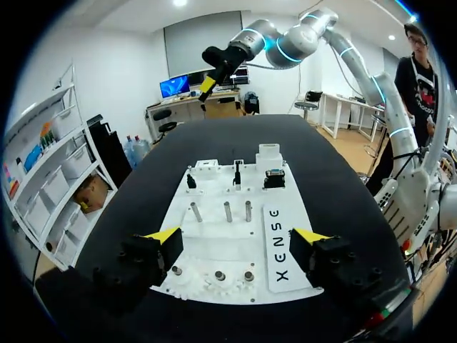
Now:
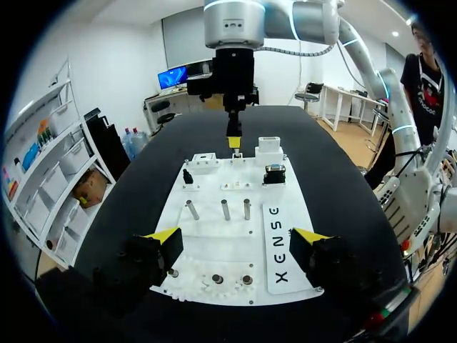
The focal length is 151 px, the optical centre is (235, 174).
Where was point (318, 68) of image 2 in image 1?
[317, 77]
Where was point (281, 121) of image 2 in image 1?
[281, 129]
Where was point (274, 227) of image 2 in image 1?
[274, 228]
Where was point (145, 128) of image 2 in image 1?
[146, 136]
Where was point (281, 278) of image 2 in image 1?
[282, 276]
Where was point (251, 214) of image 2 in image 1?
[252, 216]
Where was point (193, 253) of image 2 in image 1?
[196, 253]
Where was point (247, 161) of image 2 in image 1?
[248, 167]
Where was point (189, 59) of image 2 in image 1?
[191, 68]
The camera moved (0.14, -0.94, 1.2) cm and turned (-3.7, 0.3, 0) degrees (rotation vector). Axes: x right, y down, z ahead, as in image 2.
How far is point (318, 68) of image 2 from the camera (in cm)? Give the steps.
Match in image 1: (317, 77)
Lens distortion: too large to triangulate
Estimated depth ≈ 195.1 cm
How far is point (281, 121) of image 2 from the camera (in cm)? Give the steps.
Match in image 1: (281, 129)
Lens distortion: too large to triangulate
Estimated depth ≈ 54.8 cm
